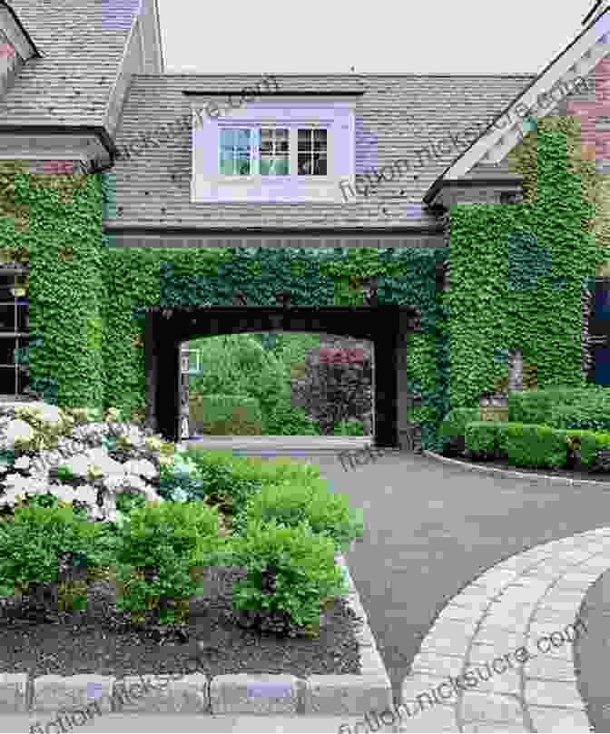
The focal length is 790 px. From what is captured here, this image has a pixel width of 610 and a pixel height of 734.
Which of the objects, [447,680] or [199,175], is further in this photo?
[199,175]

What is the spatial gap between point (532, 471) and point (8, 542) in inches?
396

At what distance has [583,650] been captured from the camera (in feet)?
15.7

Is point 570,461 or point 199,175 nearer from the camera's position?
point 570,461

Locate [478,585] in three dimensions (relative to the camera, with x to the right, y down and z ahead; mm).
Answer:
(1352, 1702, 6176)

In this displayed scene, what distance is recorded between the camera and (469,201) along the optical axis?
16188mm

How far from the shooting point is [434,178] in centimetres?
1819

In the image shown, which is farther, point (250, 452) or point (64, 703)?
point (250, 452)

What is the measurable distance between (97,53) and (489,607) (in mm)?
16089

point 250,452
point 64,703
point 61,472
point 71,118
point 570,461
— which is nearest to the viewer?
point 64,703

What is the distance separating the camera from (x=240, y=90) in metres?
18.2

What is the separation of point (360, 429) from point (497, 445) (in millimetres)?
15781

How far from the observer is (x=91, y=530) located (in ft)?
15.5

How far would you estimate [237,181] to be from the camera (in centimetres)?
1753

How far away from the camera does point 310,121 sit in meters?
17.8

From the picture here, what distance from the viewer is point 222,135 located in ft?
58.0

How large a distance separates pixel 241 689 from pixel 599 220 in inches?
581

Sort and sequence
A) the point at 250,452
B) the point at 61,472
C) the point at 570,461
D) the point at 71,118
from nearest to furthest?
the point at 61,472 → the point at 570,461 → the point at 71,118 → the point at 250,452

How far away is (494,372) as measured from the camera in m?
16.1

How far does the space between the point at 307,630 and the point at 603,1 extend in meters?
16.9

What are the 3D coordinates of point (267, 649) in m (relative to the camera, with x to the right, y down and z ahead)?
(-0.20, 1.53, 4.30)

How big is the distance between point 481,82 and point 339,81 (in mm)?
3722

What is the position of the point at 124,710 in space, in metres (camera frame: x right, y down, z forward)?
(-0.87, 1.66, 3.83)
